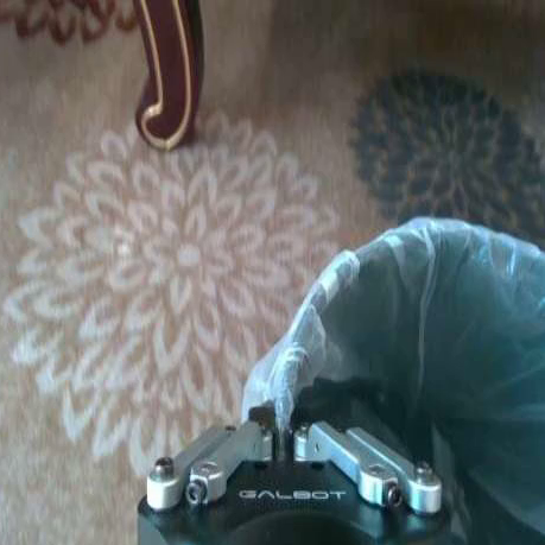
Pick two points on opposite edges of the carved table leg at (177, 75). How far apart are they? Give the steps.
Actual span ≈ 8.1 cm
Edges: (149, 75), (202, 75)
Span in the image = 202 − 149 = 53 px
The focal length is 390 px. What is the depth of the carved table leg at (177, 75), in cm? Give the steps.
Depth = focal length × actual span ÷ span in the image = 390 × 8.1 ÷ 53 = 59.6 cm
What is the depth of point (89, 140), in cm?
66.9
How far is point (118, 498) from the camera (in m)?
0.45
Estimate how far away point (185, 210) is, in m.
0.62
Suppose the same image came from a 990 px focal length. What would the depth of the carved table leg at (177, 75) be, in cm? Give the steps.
Depth = focal length × actual span ÷ span in the image = 990 × 8.1 ÷ 53 = 151.3 cm
